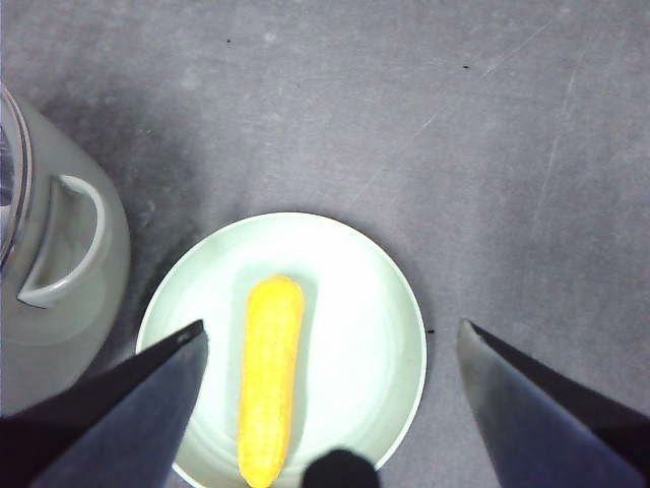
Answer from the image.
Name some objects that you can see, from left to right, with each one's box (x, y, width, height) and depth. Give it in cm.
- gray pot: [0, 88, 129, 328], 26.1 cm
- light green plate: [137, 214, 289, 274], 33.1 cm
- yellow corn cob: [238, 276, 66, 212], 31.2 cm

